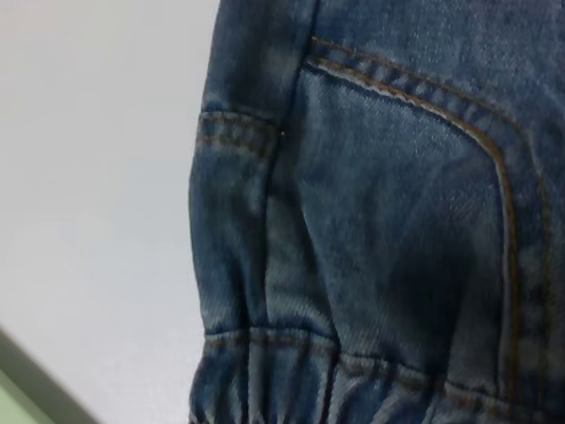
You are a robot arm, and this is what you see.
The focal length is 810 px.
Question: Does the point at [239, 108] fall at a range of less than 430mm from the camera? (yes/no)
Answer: Yes.

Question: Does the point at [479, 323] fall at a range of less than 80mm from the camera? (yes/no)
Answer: No.

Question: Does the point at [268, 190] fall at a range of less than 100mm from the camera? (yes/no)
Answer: No.

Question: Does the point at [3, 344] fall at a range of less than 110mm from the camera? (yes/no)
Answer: No.

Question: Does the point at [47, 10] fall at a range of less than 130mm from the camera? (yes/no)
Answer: No.

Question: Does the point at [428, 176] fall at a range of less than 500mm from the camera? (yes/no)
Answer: Yes.

